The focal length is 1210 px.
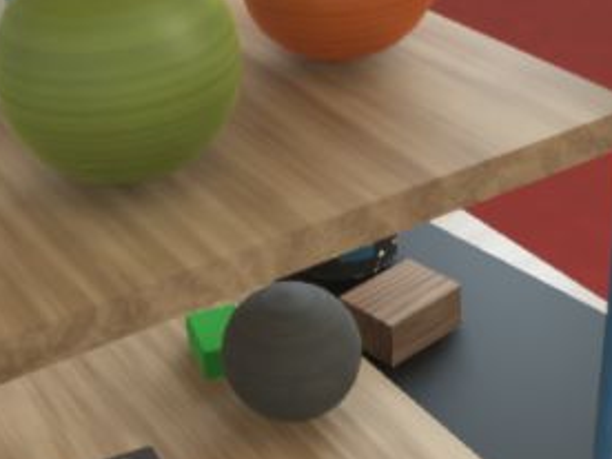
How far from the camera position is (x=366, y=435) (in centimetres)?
57.6

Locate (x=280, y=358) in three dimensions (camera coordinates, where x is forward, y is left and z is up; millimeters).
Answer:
(546, 11, -58)

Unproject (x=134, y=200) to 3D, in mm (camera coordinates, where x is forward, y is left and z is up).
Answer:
(368, 52, 9)

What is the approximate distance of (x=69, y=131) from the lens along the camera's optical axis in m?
0.340

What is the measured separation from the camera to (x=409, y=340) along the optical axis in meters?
0.642

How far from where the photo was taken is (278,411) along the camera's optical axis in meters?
0.559

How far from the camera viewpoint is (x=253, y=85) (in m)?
0.435

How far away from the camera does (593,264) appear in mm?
2077

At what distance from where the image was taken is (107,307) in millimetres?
323

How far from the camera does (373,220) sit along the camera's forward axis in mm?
363

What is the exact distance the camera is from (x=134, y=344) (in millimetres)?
647
